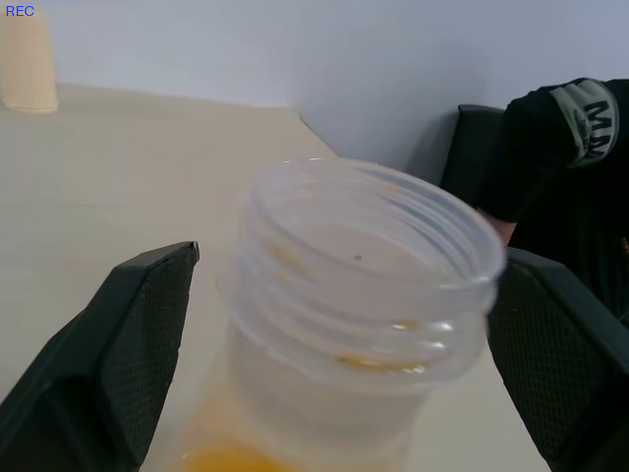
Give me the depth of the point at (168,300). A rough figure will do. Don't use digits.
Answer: Eight centimetres.
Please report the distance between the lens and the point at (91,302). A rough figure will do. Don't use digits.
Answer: Seven centimetres.
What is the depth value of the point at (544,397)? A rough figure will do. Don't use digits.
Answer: Seven centimetres.
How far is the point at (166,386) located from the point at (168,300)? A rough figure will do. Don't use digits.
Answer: Two centimetres.
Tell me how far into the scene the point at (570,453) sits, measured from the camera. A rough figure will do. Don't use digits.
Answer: Six centimetres.
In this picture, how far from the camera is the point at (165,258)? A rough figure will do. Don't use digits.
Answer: Eight centimetres.
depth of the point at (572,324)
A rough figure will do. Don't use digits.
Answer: Six centimetres.
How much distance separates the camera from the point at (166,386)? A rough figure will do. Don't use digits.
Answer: Eight centimetres.
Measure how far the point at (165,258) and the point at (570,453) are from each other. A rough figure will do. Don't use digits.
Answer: Eight centimetres.
